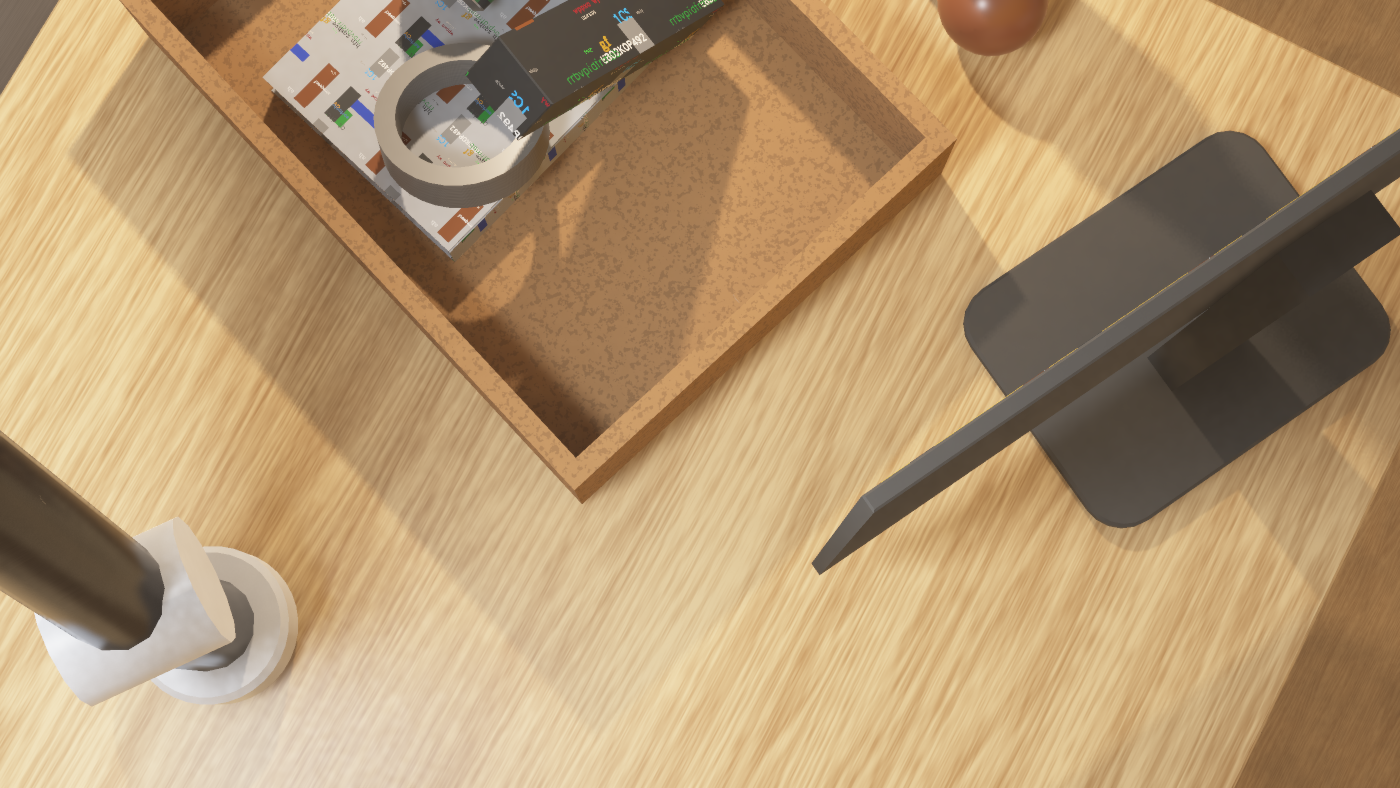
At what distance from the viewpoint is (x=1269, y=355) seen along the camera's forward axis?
46.74 inches

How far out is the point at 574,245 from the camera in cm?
120.5

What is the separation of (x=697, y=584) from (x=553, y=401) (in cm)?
14.0

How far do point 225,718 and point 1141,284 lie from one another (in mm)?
605

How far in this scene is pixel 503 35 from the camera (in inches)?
41.50

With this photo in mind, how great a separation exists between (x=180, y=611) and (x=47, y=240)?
352 millimetres

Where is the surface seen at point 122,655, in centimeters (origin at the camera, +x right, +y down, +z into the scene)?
(-28.0, 12.7, 95.8)

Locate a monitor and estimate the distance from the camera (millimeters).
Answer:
(1158, 395), 1183 millimeters

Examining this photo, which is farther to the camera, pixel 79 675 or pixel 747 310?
pixel 747 310

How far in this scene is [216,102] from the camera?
1.144m

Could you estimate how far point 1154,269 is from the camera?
47.07 inches

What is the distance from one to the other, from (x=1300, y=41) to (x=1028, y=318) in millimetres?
1102

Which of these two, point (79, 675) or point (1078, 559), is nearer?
point (79, 675)

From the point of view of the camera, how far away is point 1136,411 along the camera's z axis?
1.182 meters

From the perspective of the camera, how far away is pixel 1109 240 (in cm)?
119.9

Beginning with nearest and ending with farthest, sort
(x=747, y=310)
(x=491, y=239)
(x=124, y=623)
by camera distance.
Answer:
(x=124, y=623), (x=747, y=310), (x=491, y=239)

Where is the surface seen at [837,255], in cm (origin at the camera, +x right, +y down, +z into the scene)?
(8.0, -8.1, 115.5)

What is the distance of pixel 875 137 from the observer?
1216 millimetres
